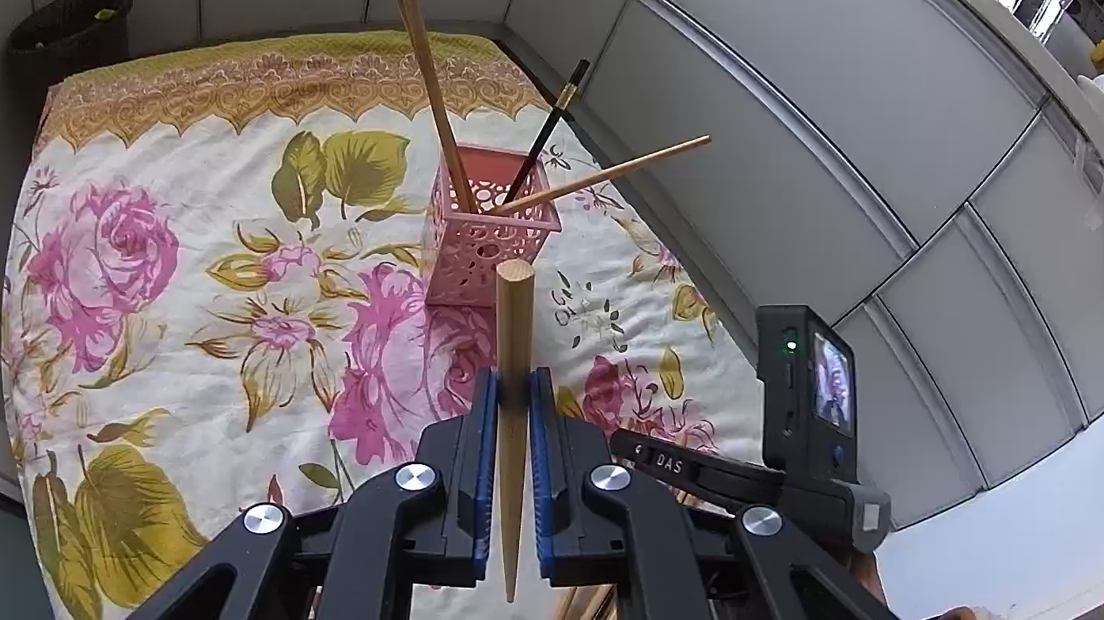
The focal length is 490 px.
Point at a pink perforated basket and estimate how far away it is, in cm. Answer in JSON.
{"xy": [461, 244], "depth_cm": 31.4}
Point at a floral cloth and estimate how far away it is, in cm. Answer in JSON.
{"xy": [220, 327], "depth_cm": 29.3}
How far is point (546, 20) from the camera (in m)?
1.12
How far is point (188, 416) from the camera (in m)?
0.25
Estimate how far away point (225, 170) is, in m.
0.37
